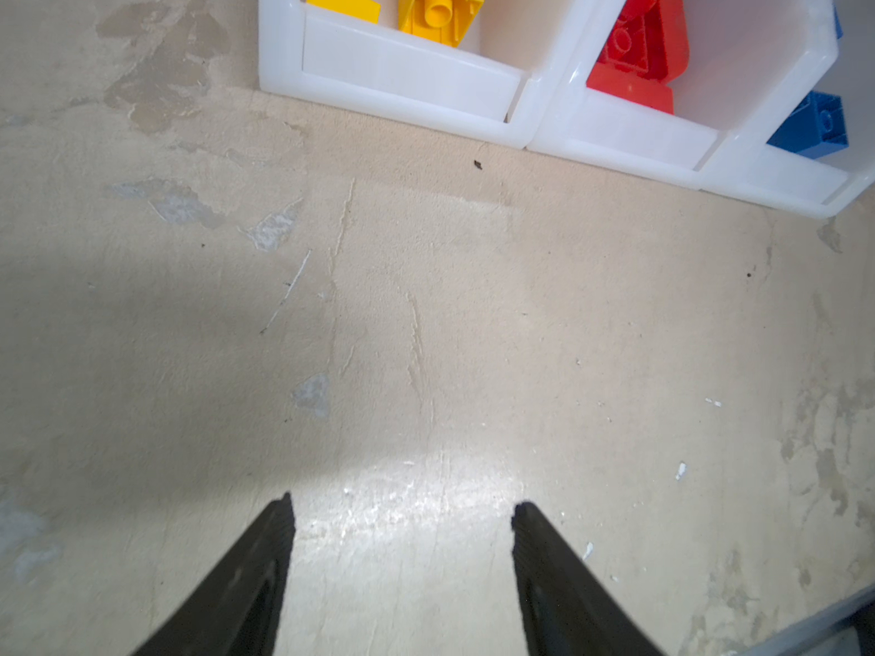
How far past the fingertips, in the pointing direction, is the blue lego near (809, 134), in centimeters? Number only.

18.1

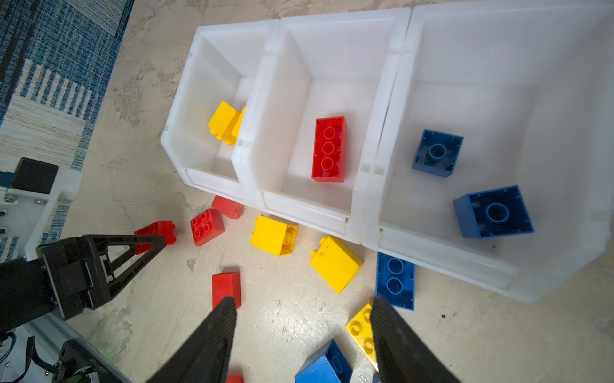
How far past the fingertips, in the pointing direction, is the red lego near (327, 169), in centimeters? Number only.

15.0

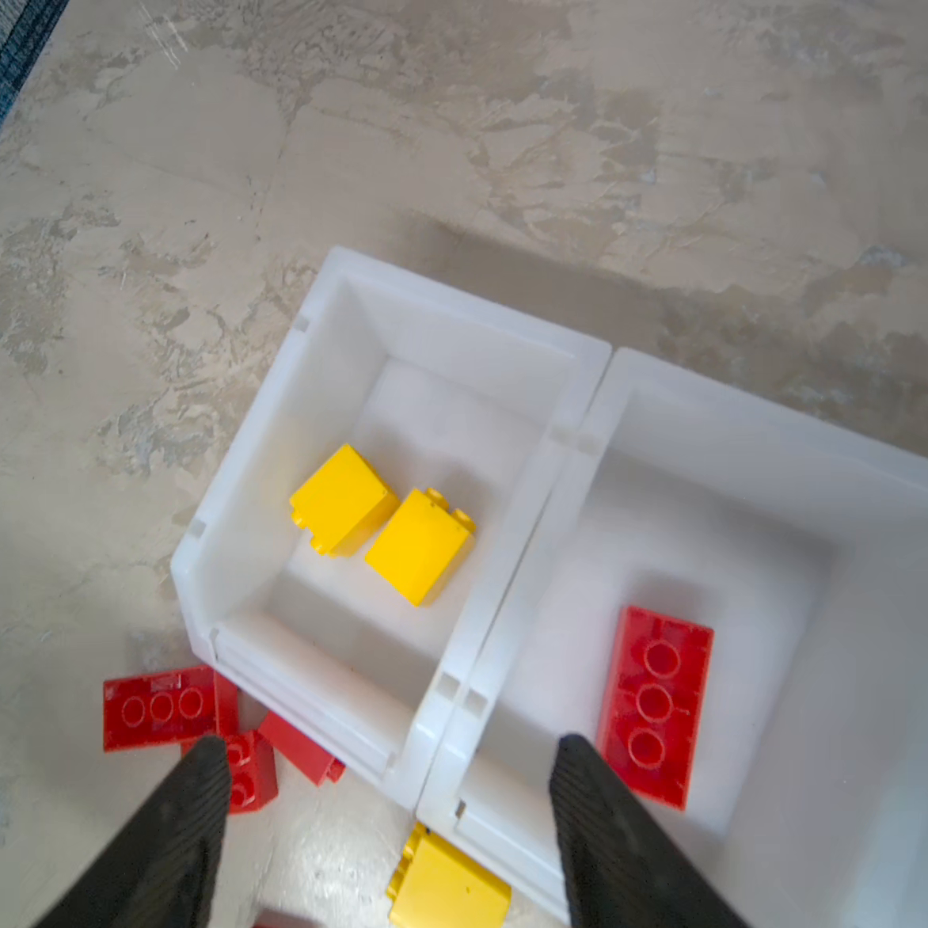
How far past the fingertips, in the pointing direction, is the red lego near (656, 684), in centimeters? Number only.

9.1

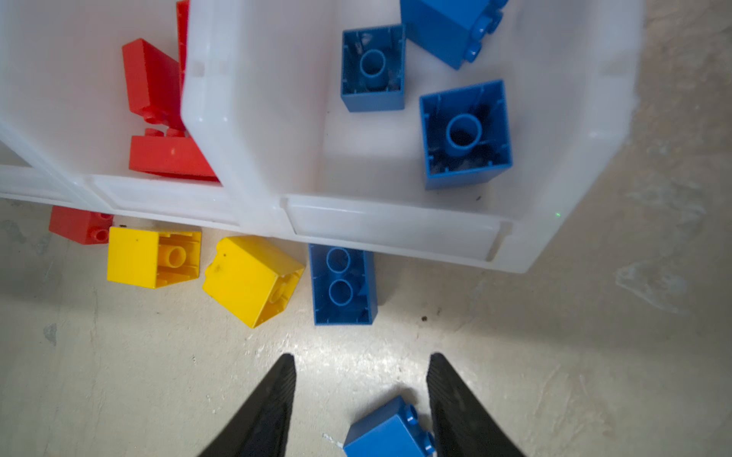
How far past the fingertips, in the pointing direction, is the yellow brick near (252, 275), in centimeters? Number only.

4.9

